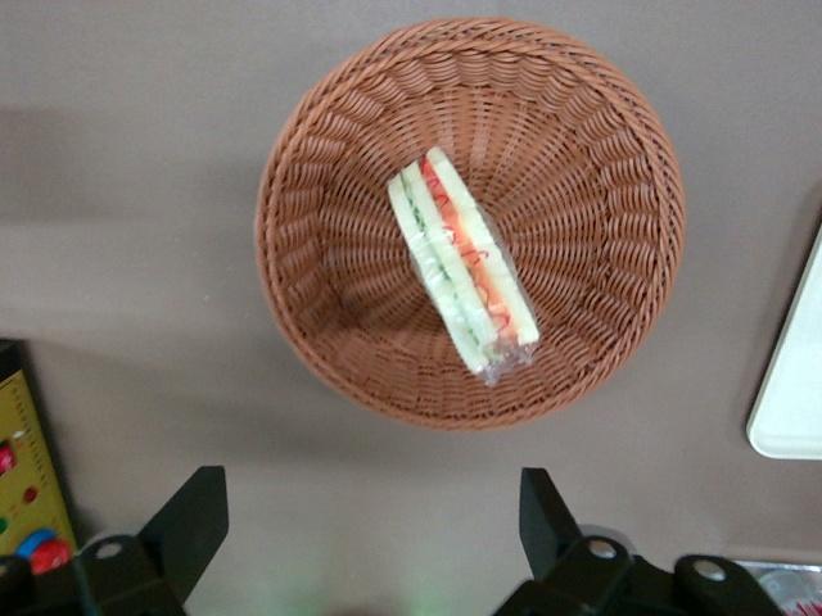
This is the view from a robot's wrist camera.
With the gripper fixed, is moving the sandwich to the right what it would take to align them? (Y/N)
N
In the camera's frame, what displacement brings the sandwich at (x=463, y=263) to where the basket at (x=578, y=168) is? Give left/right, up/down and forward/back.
right 8.8cm, up 7.3cm, forward 5.0cm
